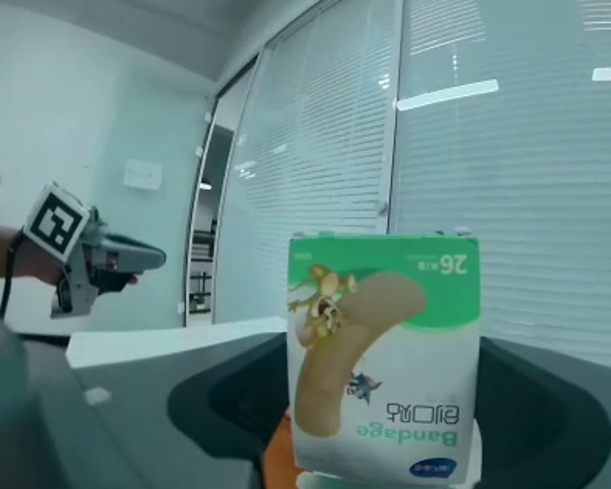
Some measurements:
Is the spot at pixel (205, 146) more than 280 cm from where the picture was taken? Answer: no
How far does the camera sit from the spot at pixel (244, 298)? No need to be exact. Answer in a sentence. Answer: In this image, the depth of the spot at pixel (244, 298) is roughly 107 cm.
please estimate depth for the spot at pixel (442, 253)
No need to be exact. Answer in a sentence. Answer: The z-distance from the camera to the spot at pixel (442, 253) is 7 cm.
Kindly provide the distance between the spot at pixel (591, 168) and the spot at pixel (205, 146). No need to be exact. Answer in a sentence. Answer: The distance from the spot at pixel (591, 168) to the spot at pixel (205, 146) is 239 cm.
